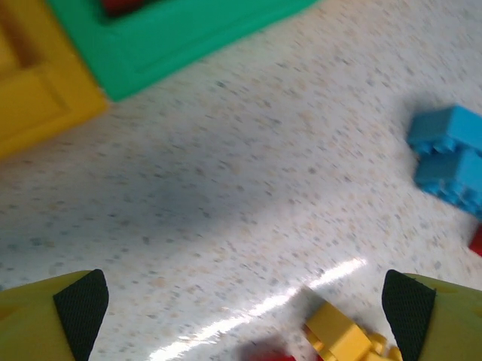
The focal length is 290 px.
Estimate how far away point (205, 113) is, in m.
0.17
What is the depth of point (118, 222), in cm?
15.6
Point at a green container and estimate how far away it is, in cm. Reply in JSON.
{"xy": [134, 49], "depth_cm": 11.8}
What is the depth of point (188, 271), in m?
0.16
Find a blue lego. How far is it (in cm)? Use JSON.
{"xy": [450, 129], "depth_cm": 16.3}
